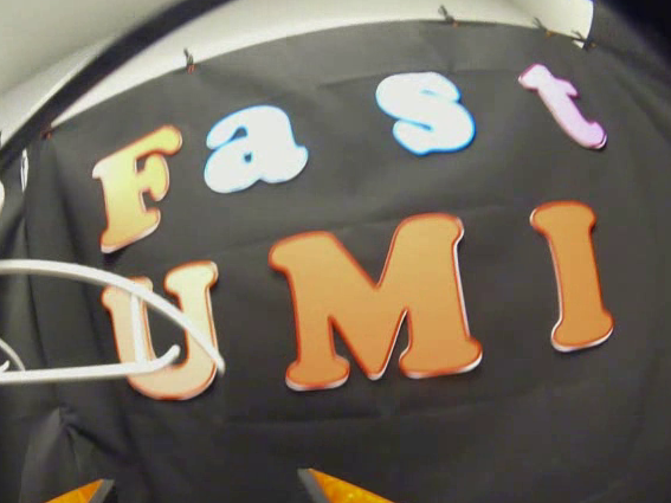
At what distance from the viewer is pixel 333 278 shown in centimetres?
74.9

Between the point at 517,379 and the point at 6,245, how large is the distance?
129.9cm

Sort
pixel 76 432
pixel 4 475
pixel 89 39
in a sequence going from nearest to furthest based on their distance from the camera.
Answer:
pixel 4 475
pixel 76 432
pixel 89 39

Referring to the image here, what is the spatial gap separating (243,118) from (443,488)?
3.430 feet

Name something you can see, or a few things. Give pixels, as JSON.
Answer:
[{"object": "rail", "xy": [167, 17]}, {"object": "larger hanger", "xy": [26, 266]}]

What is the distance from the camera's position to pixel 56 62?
1.622 metres

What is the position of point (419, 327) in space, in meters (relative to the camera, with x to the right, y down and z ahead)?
(0.164, 0.150, 0.696)

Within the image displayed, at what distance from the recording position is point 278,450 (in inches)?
25.80

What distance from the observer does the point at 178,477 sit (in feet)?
2.194

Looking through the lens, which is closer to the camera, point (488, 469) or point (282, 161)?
point (488, 469)

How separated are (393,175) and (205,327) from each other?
1.804 feet

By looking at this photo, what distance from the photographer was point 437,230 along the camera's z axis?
749 mm

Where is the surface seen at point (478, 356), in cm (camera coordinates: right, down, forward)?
(28.5, 20.1, 66.4)

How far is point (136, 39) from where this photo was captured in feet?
0.514

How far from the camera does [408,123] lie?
839mm

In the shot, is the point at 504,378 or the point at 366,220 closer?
the point at 504,378

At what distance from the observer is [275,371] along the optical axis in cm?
70.8

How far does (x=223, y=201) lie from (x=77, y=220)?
0.480 meters
